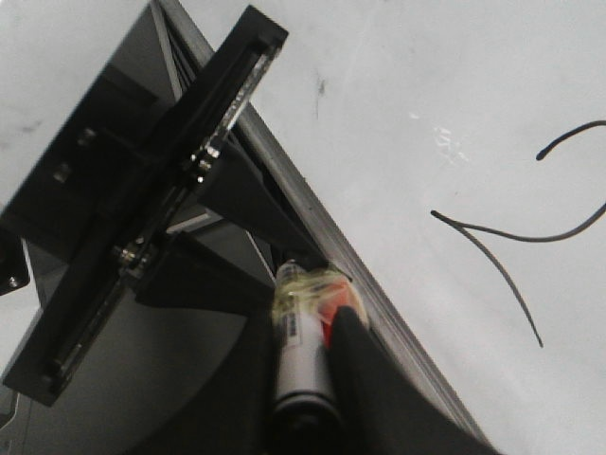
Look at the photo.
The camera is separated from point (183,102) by 16.1 cm.
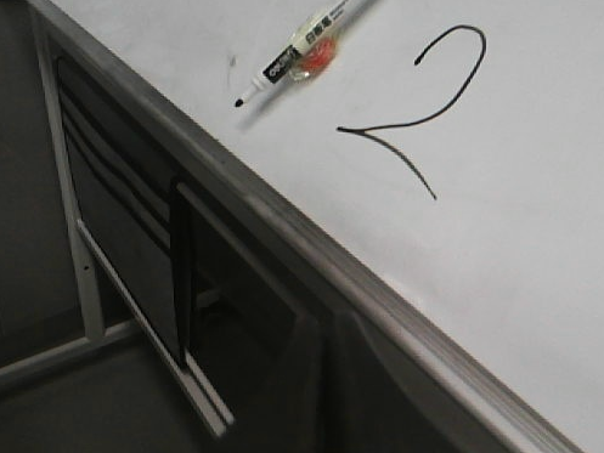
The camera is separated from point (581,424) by 24.4 cm.
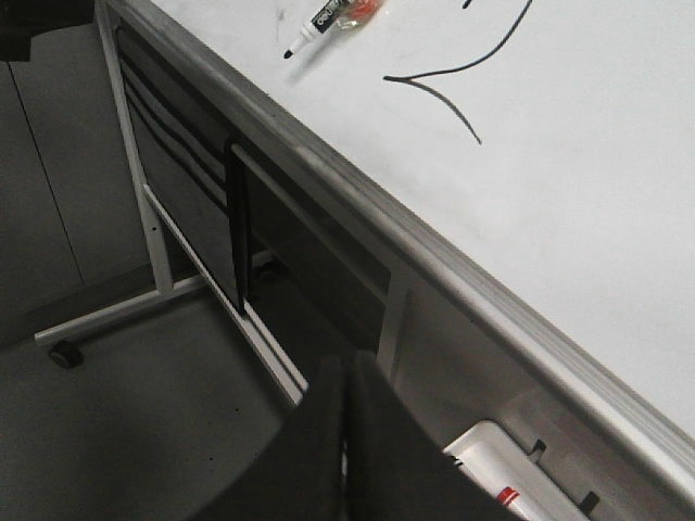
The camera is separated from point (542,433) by 33.4 cm.
